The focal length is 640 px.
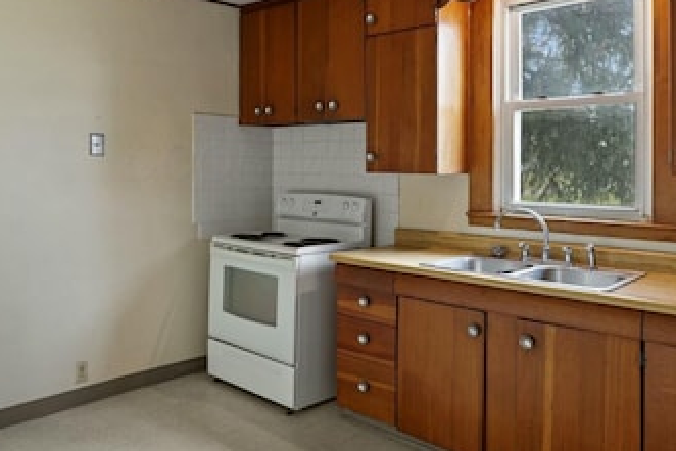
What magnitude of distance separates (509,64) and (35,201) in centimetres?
256

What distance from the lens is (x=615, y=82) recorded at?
3.10 meters

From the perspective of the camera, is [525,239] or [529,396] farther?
[525,239]

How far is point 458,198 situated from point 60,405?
7.85 ft

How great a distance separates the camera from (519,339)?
274 centimetres

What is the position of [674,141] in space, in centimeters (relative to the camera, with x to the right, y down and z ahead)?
(125, -33, 259)

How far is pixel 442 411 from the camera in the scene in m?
3.03

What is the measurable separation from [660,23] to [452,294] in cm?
147

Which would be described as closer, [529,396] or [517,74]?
[529,396]

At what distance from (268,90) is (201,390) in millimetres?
1859

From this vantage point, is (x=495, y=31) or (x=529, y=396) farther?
(x=495, y=31)

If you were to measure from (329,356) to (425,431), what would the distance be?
72 cm

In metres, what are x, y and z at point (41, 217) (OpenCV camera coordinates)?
(-1.54, -0.04, 3.19)

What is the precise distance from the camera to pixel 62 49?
3182 millimetres

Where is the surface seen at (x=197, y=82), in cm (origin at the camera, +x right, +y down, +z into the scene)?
(-89, -90, 389)

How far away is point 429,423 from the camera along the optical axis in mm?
3083

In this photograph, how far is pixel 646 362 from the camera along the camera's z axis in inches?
96.7

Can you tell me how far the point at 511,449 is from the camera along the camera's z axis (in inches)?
111

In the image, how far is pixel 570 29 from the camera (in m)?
3.24

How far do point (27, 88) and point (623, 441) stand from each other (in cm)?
301

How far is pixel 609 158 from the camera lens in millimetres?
3165
